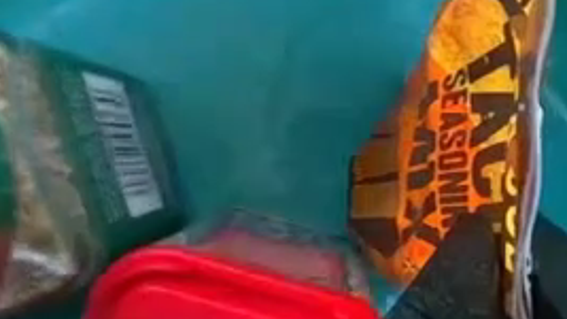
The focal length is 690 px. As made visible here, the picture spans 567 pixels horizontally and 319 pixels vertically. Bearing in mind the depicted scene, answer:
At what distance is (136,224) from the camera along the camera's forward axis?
14.1 cm

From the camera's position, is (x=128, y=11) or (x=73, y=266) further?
(x=128, y=11)

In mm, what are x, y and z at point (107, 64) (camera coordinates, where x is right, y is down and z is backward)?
(-45, -25, -192)

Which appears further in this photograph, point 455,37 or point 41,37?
point 41,37

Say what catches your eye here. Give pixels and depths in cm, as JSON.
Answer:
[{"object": "orange-and-brown seasoning packet", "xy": [483, 94], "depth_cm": 10.2}]

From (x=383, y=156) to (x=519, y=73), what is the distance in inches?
2.31

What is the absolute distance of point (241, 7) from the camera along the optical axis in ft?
0.62

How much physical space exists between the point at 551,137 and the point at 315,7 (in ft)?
0.24

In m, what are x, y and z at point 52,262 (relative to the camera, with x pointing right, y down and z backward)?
(-0.033, 0.015, -0.111)

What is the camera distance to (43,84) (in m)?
0.12

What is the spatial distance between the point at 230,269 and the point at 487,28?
0.06 m

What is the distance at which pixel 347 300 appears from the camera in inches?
4.28

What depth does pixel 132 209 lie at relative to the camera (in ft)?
0.46

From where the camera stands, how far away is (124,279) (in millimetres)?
112

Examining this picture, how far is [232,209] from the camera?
0.19 m

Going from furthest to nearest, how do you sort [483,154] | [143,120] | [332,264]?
1. [143,120]
2. [332,264]
3. [483,154]

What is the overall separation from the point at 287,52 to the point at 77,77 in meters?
0.07

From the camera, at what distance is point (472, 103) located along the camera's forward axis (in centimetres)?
10.5
